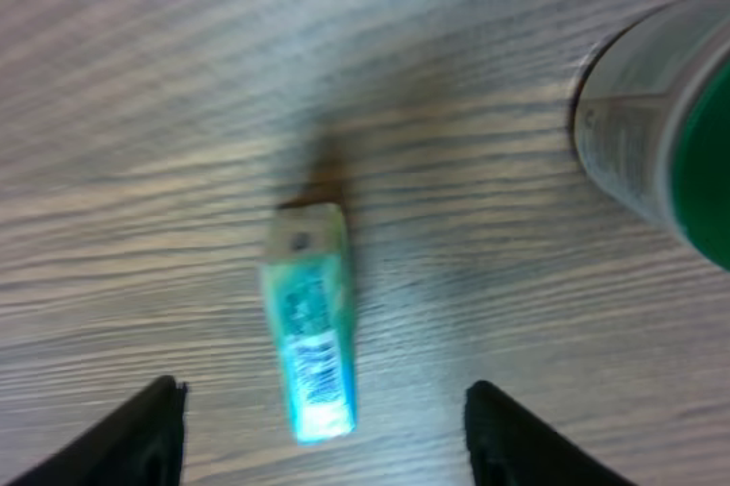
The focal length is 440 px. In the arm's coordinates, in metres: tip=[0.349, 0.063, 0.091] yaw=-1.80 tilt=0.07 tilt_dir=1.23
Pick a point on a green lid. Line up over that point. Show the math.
Green lid: at (723, 155)
Spot straight below the gripper: (347, 284)
Offset right in the picture ≈ 0.076 m
Offset up in the picture ≈ 0.051 m
Picture right, in the arm's axes = (cos(yaw), sin(yaw)) = (cos(-1.80), sin(-1.80)) = (-0.227, -0.974)
Picture up, in the arm's axes = (-sin(yaw), cos(yaw)) = (0.974, -0.227)
Move = offset right × picture right + offset up × picture up = 0.076 × (-0.227, -0.974) + 0.051 × (0.974, -0.227) = (0.032, -0.086) m
New position = tip + move = (0.349, 0.063) + (0.032, -0.086) = (0.381, -0.023) m
Distance to move = √(0.032² + (-0.086)²) = 0.092 m
Lined up to begin with (within 0.02 m)? 0.092 ≥ 0.02, so no
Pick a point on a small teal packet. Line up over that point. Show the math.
Small teal packet: at (306, 276)
Spot straight below the gripper: (347, 284)
Offset right in the picture ≈ -0.013 m
Offset up in the picture ≈ 0.006 m
Picture right, in the arm's axes = (cos(yaw), sin(yaw)) = (cos(-1.80), sin(-1.80)) = (-0.227, -0.974)
Picture up, in the arm's axes = (-sin(yaw), cos(yaw)) = (0.974, -0.227)
Move = offset right × picture right + offset up × picture up = -0.013 × (-0.227, -0.974) + 0.006 × (0.974, -0.227) = (0.009, 0.011) m
New position = tip + move = (0.349, 0.063) + (0.009, 0.011) = (0.358, 0.074) m
Distance to move = √(0.009² + 0.011²) = 0.014 m
Lined up to begin with (within 0.02 m)? 0.014 < 0.02, so yes
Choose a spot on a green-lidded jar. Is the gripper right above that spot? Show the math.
Green-lidded jar: at (675, 100)
Spot straight below the gripper: (347, 284)
Offset right in the picture ≈ 0.076 m
Offset up in the picture ≈ 0.060 m
Picture right, in the arm's axes = (cos(yaw), sin(yaw)) = (cos(-1.80), sin(-1.80)) = (-0.227, -0.974)
Picture up, in the arm's axes = (-sin(yaw), cos(yaw)) = (0.974, -0.227)
Move = offset right × picture right + offset up × picture up = 0.076 × (-0.227, -0.974) + 0.060 × (0.974, -0.227) = (0.041, -0.088) m
New position = tip + move = (0.349, 0.063) + (0.041, -0.088) = (0.390, -0.025) m
Distance to move = √(0.041² + (-0.088)²) = 0.097 m
Lined up (within 0.02 m)? 0.097 ≥ 0.02, so no
